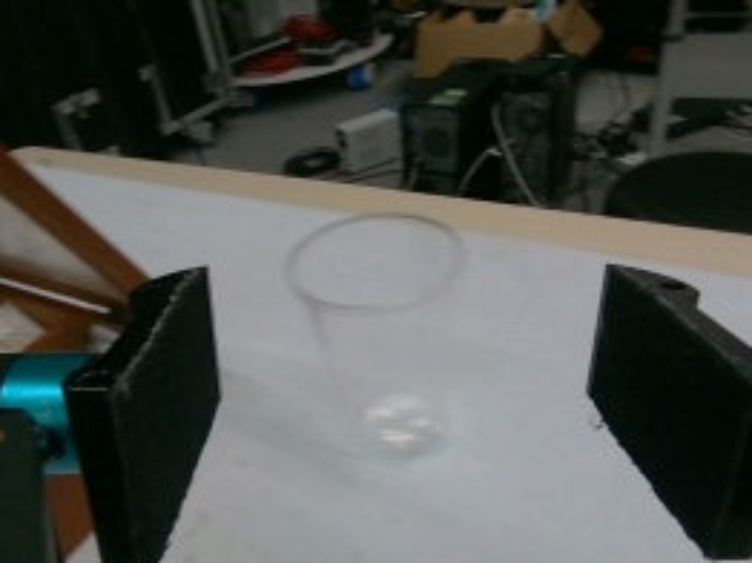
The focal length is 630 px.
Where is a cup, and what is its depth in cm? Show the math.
Location: (374, 265)
Opposite edges: (359, 429), (380, 212)
Span in the image = √((380 - 359)² + (429 - 212)²) = 218 px
Physical span ≈ 9.5 cm
Depth = focal length × physical span / span in the image = 630 × 9.5 / 218 = 27.5 cm
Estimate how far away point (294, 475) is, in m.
0.286
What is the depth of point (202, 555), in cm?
25.9
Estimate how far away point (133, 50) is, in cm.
132.8
